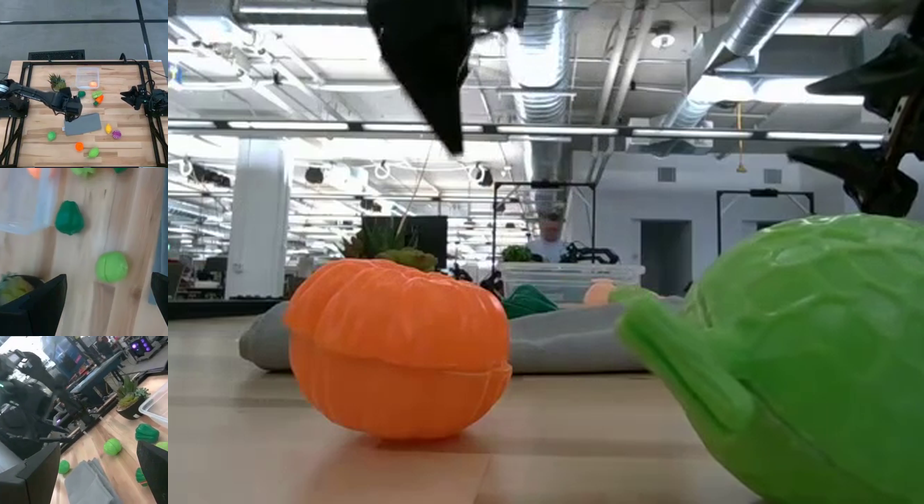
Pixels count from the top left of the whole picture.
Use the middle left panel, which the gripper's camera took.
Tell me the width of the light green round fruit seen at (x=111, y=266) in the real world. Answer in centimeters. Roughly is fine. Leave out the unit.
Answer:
5
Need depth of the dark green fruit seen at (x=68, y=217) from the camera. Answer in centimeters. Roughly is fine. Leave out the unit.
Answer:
24
